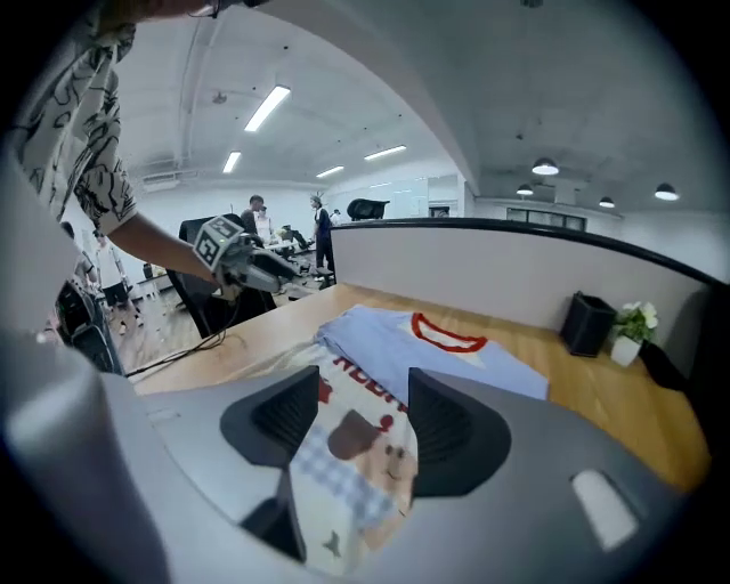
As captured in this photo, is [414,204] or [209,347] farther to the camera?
[414,204]

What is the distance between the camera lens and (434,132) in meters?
1.632

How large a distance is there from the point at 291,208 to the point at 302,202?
1.702ft

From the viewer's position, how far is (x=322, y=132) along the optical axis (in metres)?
3.505

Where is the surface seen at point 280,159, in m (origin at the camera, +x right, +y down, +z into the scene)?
(-2.761, -4.072, 4.533)

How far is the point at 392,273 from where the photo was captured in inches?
23.13

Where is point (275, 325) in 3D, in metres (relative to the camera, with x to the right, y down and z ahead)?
(-0.251, 0.114, 0.444)

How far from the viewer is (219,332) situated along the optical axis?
400 mm

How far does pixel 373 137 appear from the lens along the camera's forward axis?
154.78 inches

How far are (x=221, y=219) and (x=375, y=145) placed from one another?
563.0 centimetres

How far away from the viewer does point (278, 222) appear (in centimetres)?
530.0

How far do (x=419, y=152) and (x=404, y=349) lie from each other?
18.381ft

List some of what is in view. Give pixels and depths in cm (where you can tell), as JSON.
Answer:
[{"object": "grey partition", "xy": [489, 267], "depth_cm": 39.2}, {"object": "small plant", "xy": [630, 323]}, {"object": "shirt", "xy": [382, 366], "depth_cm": 29.1}, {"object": "black pot", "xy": [589, 325]}]

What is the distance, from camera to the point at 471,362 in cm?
27.9

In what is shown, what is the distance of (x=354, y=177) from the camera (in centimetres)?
557.1

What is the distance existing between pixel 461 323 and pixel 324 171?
6.459 meters

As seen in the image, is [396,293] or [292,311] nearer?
[292,311]

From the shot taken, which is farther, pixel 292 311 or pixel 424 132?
pixel 424 132
